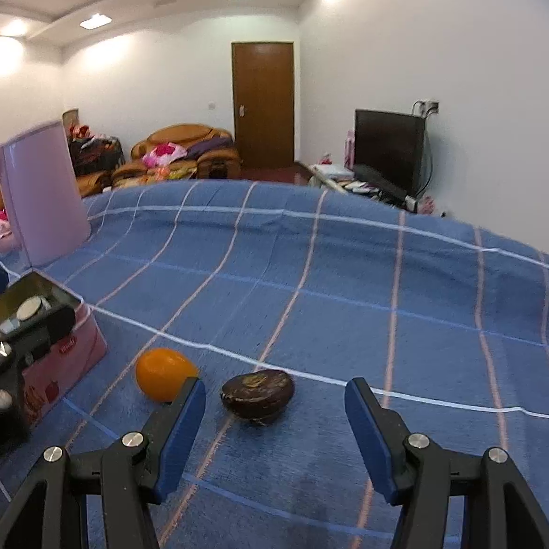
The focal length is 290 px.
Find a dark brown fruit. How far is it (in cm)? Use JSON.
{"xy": [258, 393], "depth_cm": 15.1}
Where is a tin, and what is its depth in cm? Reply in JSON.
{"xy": [73, 355], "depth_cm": 17.4}
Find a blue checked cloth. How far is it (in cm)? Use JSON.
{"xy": [364, 290], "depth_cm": 25.8}
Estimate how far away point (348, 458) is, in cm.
14.1
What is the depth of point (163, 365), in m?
0.16
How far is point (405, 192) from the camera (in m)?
1.34
